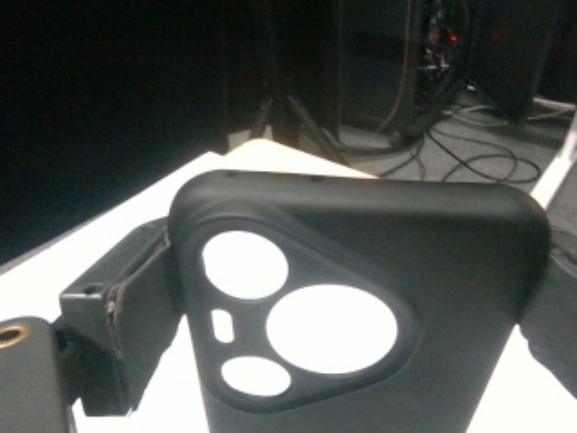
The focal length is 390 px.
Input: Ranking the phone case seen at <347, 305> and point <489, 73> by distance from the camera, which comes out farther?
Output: Point <489, 73>.
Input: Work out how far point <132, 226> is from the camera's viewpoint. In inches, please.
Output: 18.9 inches.
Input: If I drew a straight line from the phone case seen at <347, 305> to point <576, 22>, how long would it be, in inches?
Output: 81.7 inches.
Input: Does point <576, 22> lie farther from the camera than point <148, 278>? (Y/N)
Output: Y.
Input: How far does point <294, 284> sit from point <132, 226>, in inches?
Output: 17.4 inches.
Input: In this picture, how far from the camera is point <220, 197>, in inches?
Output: 3.0 inches.
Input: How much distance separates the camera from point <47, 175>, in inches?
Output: 43.1 inches.
